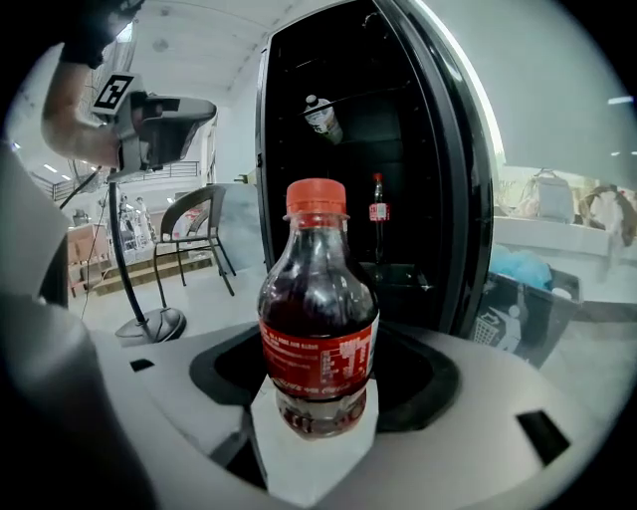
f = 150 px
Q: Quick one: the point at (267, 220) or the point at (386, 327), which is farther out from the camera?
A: The point at (267, 220) is the farther one.
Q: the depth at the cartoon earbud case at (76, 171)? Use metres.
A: The camera can't see the cartoon earbud case from here.
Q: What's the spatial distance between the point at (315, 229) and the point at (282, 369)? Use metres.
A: The distance is about 0.071 m.
